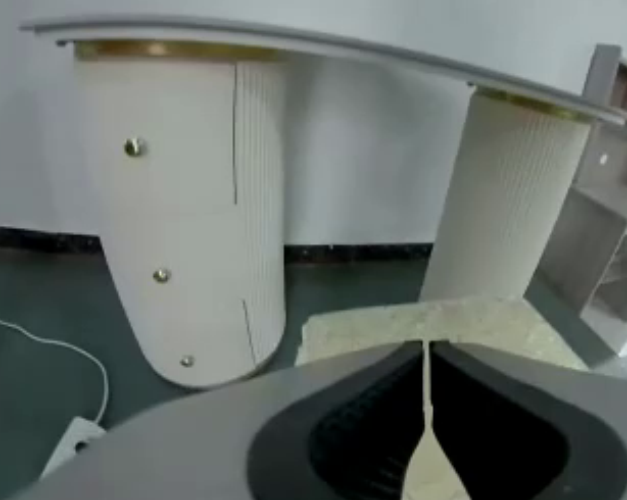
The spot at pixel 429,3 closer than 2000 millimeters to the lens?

Yep.

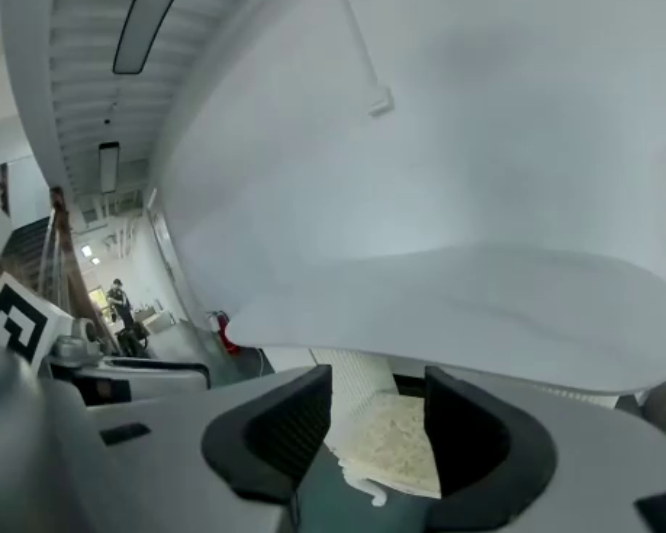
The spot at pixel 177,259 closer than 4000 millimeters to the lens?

Yep.

